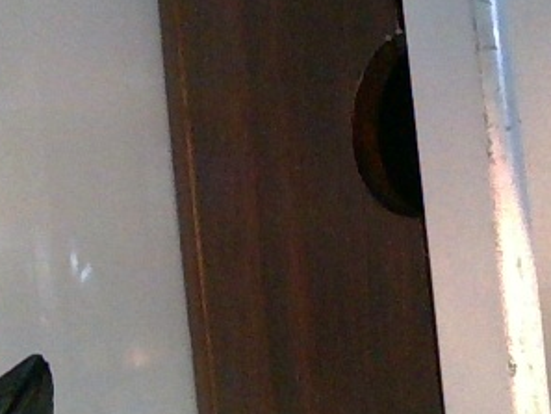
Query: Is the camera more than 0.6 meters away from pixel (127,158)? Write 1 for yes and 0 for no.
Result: 0
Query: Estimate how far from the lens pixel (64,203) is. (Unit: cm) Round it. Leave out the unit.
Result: 25
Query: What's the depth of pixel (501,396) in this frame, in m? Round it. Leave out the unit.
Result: 0.09
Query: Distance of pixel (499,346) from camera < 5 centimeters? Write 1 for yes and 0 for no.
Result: 0
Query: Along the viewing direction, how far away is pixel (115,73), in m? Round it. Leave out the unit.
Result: 0.27
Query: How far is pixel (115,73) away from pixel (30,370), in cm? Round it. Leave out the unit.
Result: 19
